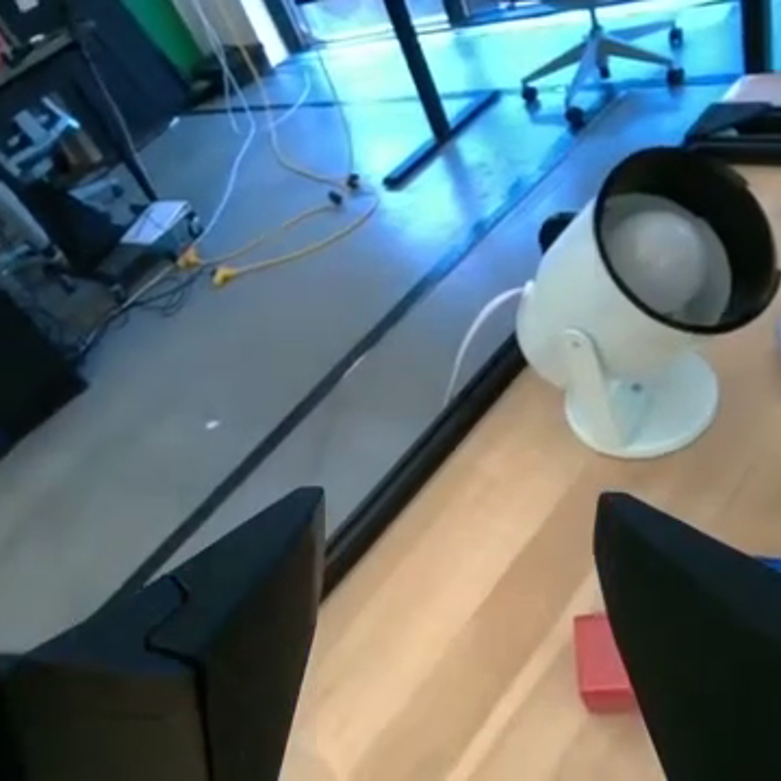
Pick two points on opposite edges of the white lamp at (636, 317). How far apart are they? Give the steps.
Physical size ~ 19.7 cm
Endpoints: (579, 434), (713, 161)
Size in pixels = sqrt((713 - 579)**2 + (434 - 161)**2) = 304 px
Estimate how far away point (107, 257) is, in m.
3.298
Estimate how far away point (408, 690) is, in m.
0.418
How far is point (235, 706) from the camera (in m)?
0.068
